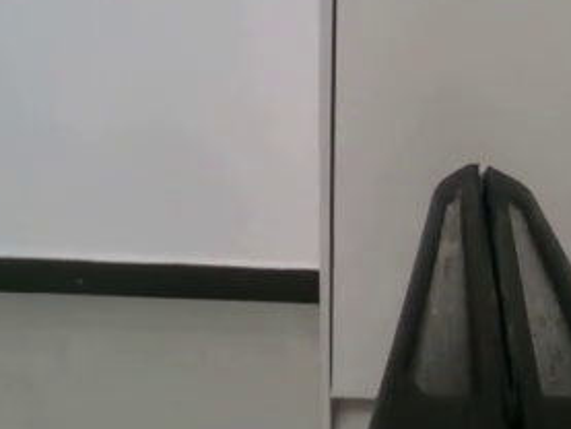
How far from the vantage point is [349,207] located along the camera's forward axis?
520mm

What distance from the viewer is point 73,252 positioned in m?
0.933

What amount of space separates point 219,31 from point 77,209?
30.8cm

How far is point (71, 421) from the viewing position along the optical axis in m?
0.847

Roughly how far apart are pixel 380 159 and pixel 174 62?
1.076 feet

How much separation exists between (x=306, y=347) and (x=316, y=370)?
0.037 metres

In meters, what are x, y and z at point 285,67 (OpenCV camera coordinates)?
(0.002, -0.154, 0.722)

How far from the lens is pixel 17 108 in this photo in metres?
0.798

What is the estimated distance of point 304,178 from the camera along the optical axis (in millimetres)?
808

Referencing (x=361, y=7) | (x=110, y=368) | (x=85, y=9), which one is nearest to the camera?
(x=361, y=7)

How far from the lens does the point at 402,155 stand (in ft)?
1.588

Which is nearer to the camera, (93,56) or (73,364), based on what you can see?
(93,56)

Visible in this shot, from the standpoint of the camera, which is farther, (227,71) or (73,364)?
(73,364)

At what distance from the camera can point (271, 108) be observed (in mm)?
756

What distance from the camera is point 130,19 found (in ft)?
2.339

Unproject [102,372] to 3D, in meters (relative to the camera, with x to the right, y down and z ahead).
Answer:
(-0.218, 0.193, 0.888)

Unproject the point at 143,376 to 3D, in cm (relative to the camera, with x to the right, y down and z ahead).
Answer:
(-16.9, 19.9, 88.0)

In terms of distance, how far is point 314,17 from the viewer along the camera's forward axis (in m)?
0.681

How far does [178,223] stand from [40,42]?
256mm

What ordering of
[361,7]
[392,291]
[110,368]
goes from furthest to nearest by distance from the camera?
[110,368]
[392,291]
[361,7]

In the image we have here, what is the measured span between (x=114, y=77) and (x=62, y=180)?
0.536 feet

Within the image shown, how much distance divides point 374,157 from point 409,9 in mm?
115

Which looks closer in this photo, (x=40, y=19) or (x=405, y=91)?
(x=405, y=91)
